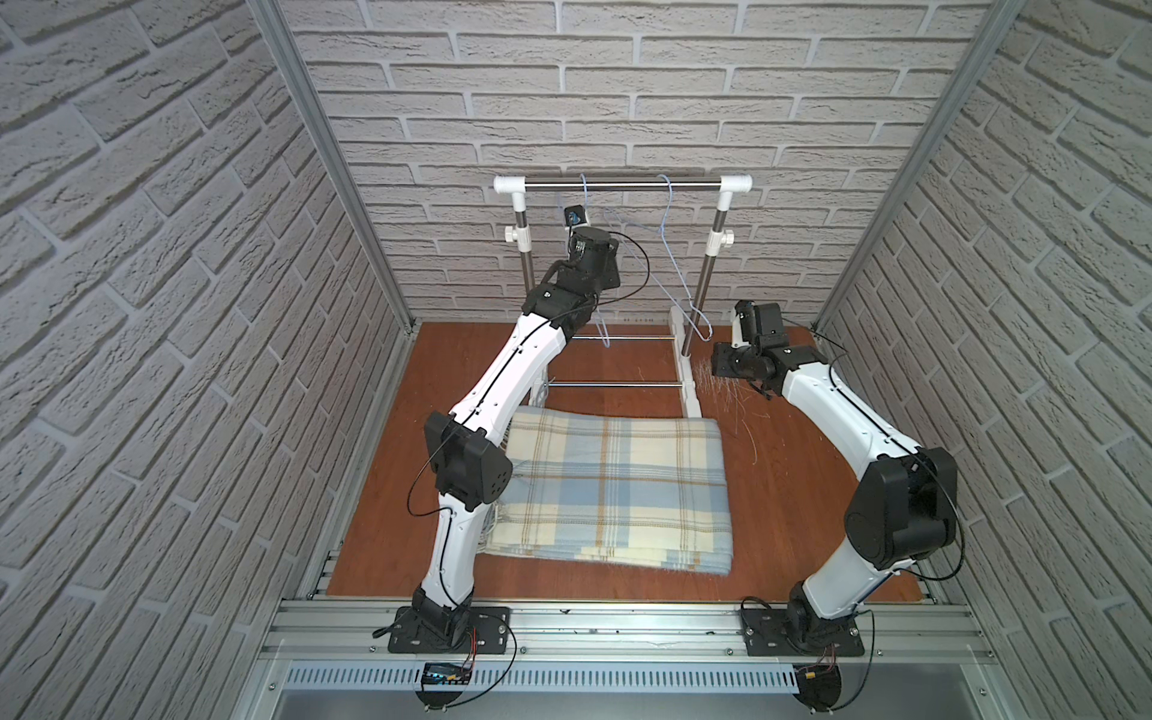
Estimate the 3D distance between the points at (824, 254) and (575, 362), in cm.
68.6
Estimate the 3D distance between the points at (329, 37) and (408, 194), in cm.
29.2
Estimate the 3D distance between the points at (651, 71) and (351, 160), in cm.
63.8
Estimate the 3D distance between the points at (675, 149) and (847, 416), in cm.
63.6
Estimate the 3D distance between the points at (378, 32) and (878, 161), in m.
0.99
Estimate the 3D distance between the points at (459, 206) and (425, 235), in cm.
12.7
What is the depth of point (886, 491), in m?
0.46
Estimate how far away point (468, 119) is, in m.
0.85
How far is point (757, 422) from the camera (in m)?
1.03
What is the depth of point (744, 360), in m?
0.75
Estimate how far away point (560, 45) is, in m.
0.76
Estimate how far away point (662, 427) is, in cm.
96.8
